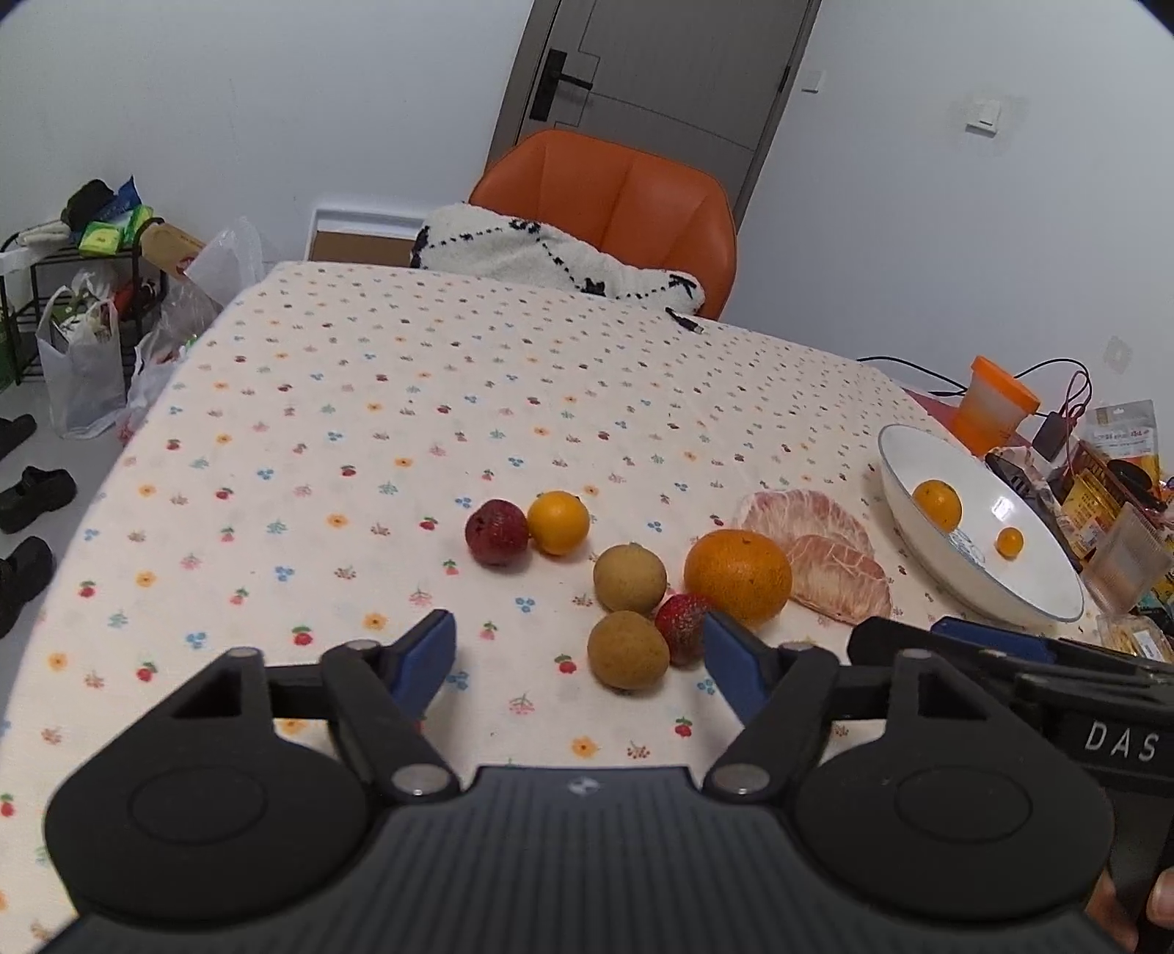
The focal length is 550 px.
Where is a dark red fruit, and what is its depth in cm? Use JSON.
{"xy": [497, 533], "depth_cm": 19.7}
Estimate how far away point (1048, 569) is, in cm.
30.8
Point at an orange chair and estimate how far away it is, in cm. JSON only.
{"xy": [624, 199], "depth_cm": 89.1}
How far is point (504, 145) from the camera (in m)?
1.370
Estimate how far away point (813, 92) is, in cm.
128.9
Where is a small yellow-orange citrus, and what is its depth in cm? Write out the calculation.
Location: (560, 522)
Opposite edges: (549, 492), (569, 554)
Size in pixels = √((569 - 549)² + (554 - 492)²) = 65 px
Real size ≈ 2.6 cm
Distance = focal length × real size / size in pixels = 550 × 2.6 / 65 = 22.0 cm
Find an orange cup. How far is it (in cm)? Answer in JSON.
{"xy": [991, 404], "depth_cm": 49.8}
